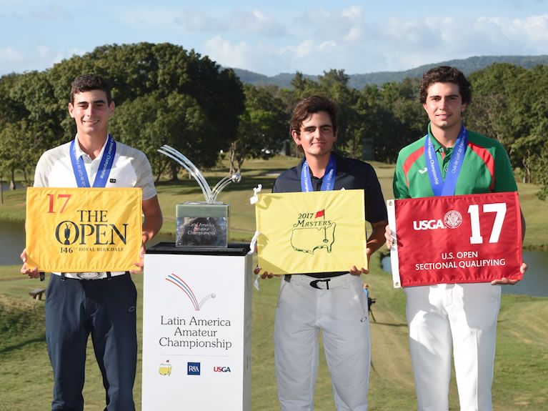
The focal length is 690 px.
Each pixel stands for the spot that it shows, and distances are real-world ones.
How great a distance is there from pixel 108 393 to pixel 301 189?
2.31 metres

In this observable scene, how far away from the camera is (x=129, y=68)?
197 feet

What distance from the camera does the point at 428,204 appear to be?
547 centimetres

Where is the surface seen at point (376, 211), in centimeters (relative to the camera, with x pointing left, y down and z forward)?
(-87, 5, 580)

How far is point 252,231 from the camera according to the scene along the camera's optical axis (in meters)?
38.3

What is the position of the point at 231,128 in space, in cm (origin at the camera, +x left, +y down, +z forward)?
(382, -688, 6118)

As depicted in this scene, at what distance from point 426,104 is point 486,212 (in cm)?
101

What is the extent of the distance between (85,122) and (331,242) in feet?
7.30

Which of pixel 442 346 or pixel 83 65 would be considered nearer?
pixel 442 346

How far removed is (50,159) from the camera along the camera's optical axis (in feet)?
18.7

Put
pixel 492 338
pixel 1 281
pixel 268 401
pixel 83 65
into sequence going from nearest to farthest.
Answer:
pixel 492 338
pixel 268 401
pixel 1 281
pixel 83 65

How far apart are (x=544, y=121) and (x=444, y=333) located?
196 feet

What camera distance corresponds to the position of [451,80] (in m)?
5.47

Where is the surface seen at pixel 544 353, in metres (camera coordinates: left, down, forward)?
(-5.74, 3.13, 14.50)

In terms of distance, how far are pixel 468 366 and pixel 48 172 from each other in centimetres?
375

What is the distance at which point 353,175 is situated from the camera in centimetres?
570

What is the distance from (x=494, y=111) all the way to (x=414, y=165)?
245ft

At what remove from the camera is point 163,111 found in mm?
55485

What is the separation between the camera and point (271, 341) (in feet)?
47.1

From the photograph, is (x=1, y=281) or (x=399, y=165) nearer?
(x=399, y=165)

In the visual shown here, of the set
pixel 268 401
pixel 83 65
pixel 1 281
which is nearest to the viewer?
pixel 268 401

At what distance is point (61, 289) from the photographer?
555 centimetres

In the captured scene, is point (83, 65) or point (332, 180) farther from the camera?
point (83, 65)
